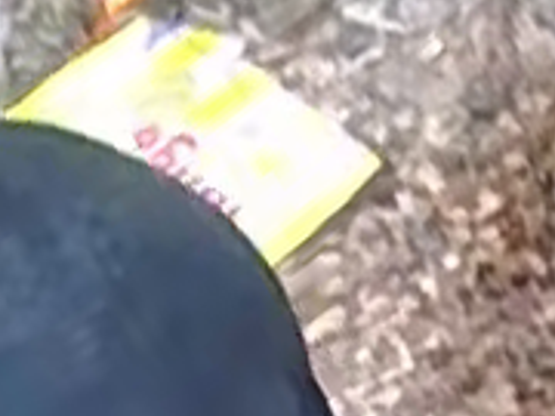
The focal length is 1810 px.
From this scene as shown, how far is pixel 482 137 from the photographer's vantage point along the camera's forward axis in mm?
810

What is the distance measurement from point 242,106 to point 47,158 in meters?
0.555

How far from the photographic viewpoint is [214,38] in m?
0.850

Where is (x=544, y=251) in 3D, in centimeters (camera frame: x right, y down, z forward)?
(11.4, 1.8, 77.5)

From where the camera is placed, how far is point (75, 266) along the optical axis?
0.258 meters

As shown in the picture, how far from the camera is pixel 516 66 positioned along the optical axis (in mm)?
827

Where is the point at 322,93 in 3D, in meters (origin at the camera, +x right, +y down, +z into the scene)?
(0.021, -0.053, 0.832)

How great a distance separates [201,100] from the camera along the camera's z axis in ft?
2.699

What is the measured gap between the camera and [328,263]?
2.552 ft

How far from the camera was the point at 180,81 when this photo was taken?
827mm

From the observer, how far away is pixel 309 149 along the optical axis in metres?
0.809

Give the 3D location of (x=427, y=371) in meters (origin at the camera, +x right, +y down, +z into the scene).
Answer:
(0.061, 0.067, 0.745)

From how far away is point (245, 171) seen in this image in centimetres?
79.8

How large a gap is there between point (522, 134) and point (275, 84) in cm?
11.5
